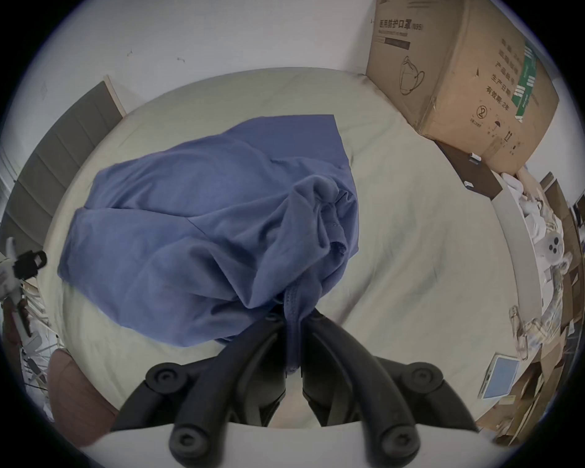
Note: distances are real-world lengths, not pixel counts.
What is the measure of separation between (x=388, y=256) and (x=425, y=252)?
2.22 inches

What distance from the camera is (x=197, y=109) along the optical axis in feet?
1.183

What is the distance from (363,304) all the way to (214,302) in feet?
0.465

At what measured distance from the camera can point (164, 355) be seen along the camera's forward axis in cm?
12.7

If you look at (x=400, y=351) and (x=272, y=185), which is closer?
(x=400, y=351)

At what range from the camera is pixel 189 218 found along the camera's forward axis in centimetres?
18.4

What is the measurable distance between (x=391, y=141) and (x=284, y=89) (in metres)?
0.336

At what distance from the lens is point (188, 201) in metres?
0.199

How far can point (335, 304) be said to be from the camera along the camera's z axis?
6.04 inches

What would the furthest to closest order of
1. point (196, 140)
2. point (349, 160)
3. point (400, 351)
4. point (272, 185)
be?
point (196, 140), point (349, 160), point (272, 185), point (400, 351)

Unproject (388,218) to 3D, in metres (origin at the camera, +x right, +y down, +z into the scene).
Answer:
(0.117, -0.019, 0.193)

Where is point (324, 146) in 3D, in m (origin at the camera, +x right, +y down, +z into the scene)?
(0.048, -0.133, 0.243)

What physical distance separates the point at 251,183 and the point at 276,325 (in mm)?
169

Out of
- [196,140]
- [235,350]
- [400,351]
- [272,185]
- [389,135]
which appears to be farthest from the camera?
[389,135]

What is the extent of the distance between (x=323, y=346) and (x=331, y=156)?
0.234 meters

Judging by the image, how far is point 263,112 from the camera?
1.024 feet

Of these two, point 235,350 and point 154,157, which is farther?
point 154,157

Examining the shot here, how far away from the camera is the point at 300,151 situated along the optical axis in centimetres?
23.3

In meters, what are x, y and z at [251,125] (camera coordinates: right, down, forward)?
(-0.073, -0.195, 0.272)

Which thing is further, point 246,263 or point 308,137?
point 308,137

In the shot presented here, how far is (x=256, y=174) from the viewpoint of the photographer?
8.34 inches

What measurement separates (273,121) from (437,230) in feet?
1.046

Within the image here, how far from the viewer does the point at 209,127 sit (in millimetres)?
296
